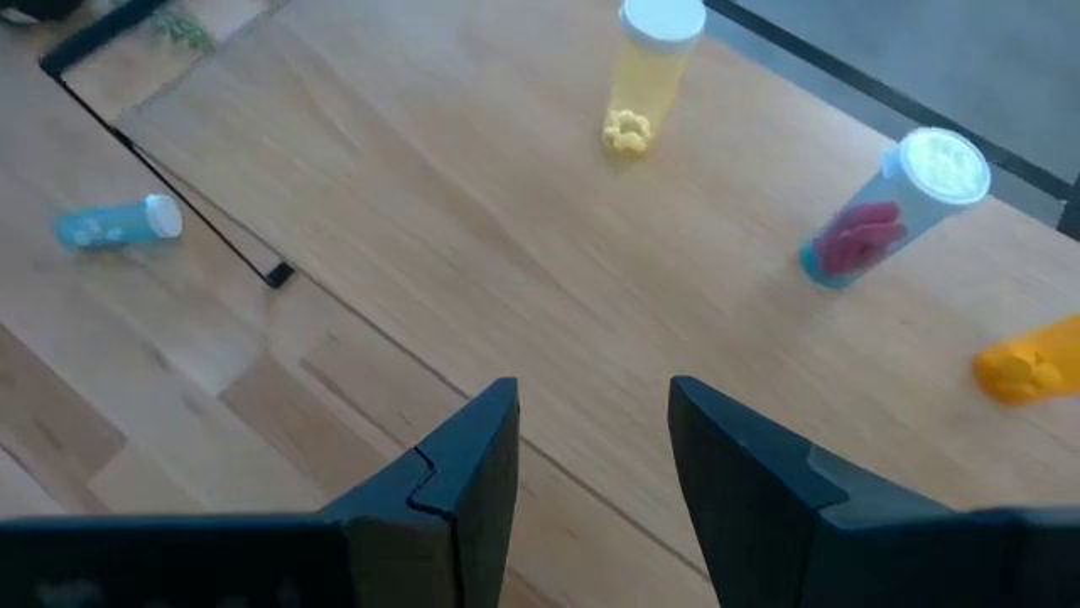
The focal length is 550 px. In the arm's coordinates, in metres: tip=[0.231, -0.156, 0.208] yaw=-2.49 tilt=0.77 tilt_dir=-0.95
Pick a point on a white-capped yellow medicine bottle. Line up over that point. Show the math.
White-capped yellow medicine bottle: pixel (650, 34)
Where the gripper would land: (574, 454)
Error right in the image: about 0.020 m
Error up in the image: about 0.115 m
Image right, in the arm's axes = (cos(yaw), sin(yaw)) = (cos(-2.49), sin(-2.49)) = (-0.795, -0.606)
Image up, in the arm's axes = (-sin(yaw), cos(yaw)) = (0.606, -0.795)
Move = error right * image right + error up * image up = 0.020 * (-0.795, -0.606) + 0.115 * (0.606, -0.795) = (0.054, -0.104) m
Target = tip + move = (0.231, -0.156) + (0.054, -0.104) = (0.285, -0.260) m
Length of the move = sqrt(0.054^2 + (-0.104)^2) = 0.117 m
Already lined up (within 0.02 m)? 0.117 >= 0.02, so no
